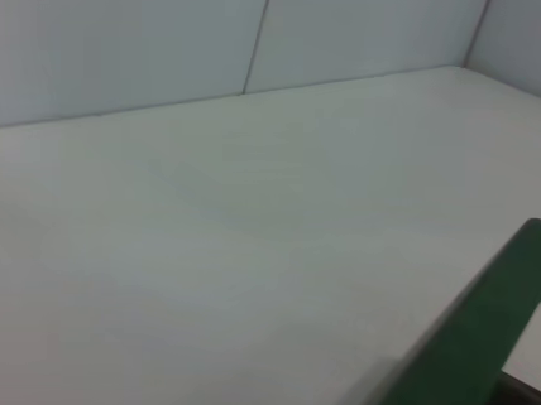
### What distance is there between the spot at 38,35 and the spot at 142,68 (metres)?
Approximately 0.085 metres.

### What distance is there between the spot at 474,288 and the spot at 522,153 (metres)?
Approximately 0.440 metres.

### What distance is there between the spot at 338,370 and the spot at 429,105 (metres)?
Approximately 0.427 metres.

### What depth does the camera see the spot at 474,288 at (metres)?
I'd say 0.221 metres.

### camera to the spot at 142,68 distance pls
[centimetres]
46.3 centimetres or so.

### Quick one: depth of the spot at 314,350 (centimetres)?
That's 30.9 centimetres.

